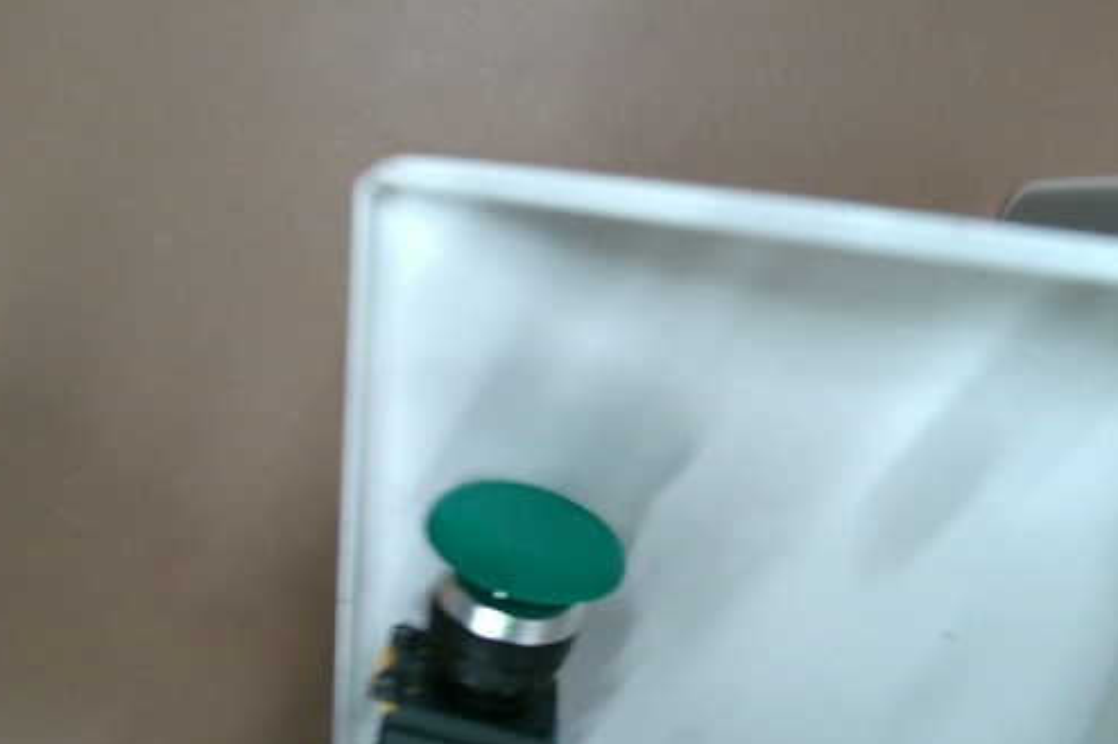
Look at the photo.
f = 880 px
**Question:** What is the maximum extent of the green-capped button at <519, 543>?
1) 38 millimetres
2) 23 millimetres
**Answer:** 1)

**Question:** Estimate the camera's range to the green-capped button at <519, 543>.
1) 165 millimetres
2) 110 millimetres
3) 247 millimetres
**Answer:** 1)

